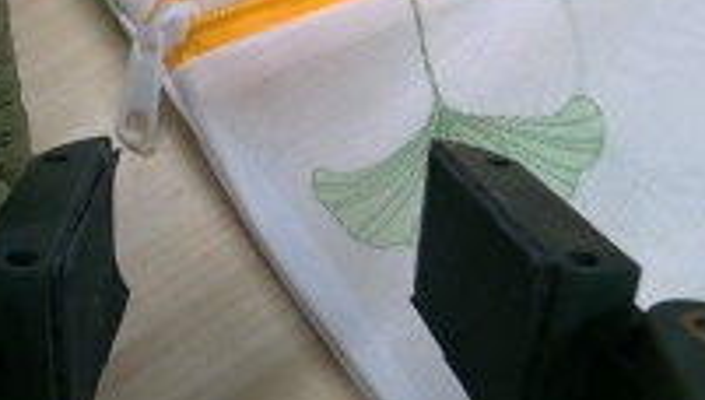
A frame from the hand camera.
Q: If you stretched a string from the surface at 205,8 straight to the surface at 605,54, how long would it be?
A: 8.4 cm
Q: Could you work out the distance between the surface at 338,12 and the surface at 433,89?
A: 2.5 cm
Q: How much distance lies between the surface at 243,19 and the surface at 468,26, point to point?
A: 4.7 cm
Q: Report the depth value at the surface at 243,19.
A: 15.1 cm
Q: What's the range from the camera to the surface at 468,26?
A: 16.4 cm
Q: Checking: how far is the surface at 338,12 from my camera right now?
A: 15.6 cm
